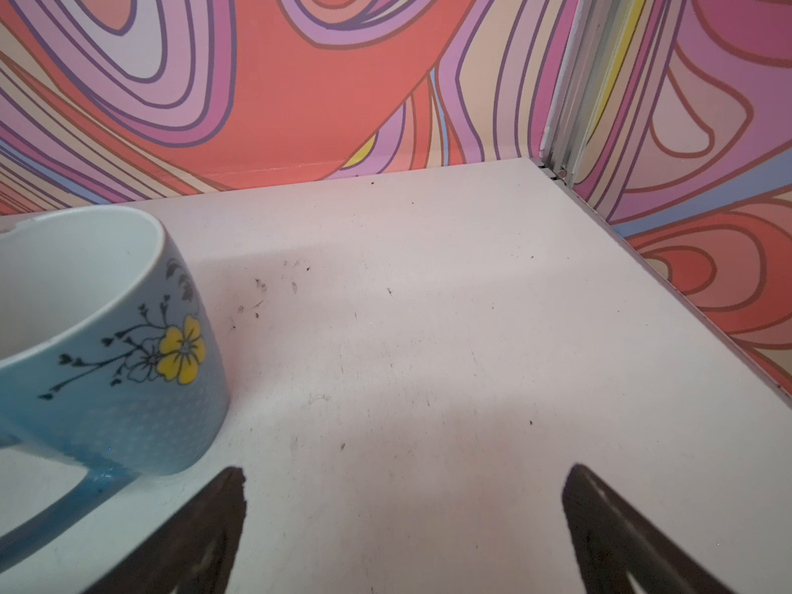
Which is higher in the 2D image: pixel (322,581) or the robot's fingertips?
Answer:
the robot's fingertips
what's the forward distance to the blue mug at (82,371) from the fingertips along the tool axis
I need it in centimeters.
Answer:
about 2.0 cm
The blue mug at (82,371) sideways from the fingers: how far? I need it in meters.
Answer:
left by 0.094 m
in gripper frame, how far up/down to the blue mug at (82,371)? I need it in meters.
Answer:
up by 0.022 m
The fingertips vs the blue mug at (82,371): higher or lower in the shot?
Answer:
lower
